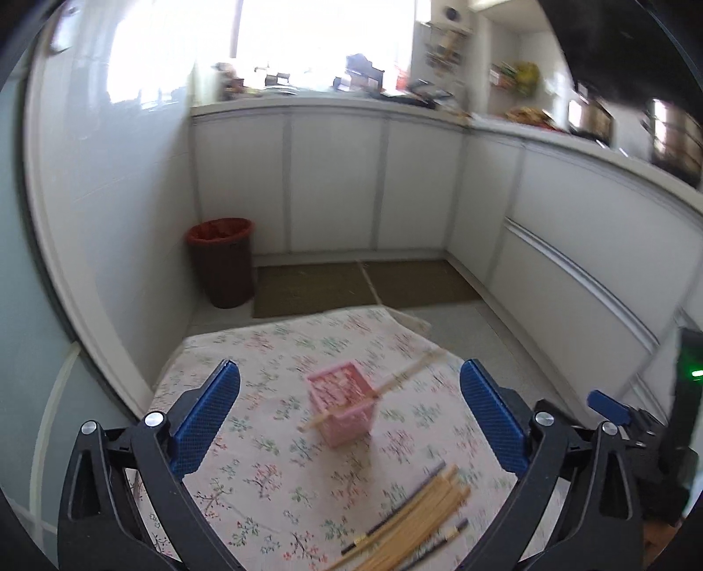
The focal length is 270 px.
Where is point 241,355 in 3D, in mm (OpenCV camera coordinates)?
(-211, 130, 479)

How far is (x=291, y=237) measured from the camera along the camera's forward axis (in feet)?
3.914

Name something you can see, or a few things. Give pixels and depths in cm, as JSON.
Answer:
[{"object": "red bag", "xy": [221, 230], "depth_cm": 100.8}]

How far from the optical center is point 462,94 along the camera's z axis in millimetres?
1252

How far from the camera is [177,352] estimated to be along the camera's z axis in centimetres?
48.2

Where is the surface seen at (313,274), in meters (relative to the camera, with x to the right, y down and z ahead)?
(-0.177, -0.063, 1.239)

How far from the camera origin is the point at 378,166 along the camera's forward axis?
3.539ft

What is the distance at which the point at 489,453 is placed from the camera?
0.333 metres

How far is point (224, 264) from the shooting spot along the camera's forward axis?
88.7 centimetres

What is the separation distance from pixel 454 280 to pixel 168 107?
4.668 ft

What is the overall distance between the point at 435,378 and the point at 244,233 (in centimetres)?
76.0

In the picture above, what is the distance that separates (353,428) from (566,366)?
2.494ft

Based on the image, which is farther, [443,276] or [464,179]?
[443,276]

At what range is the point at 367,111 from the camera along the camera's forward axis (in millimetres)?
931

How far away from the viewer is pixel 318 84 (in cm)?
128.2

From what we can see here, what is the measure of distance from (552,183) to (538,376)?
0.670 metres

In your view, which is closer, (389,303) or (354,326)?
(354,326)

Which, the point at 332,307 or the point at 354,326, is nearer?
the point at 354,326
